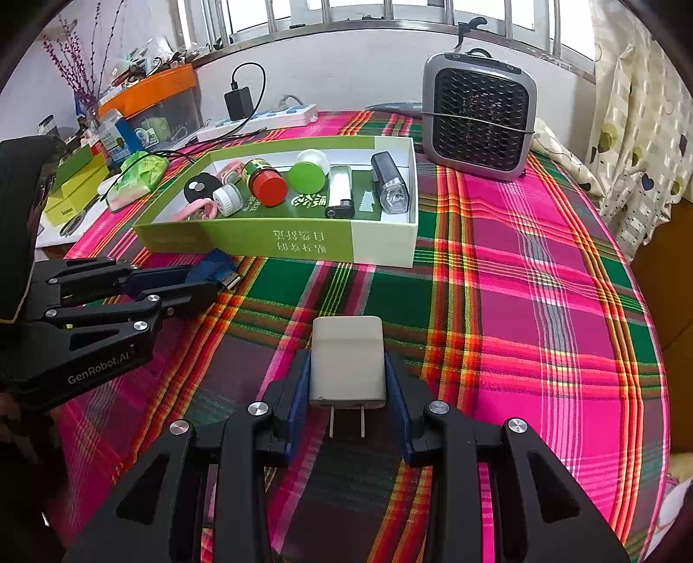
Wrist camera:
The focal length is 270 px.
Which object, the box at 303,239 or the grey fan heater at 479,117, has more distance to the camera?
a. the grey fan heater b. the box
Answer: a
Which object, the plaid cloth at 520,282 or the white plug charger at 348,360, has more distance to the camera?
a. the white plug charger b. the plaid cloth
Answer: b
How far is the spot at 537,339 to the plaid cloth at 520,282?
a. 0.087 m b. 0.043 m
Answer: b
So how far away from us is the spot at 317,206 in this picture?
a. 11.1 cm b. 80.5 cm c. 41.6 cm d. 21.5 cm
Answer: d
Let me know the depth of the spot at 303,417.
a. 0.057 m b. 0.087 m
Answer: b
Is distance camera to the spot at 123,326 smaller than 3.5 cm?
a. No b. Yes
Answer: a
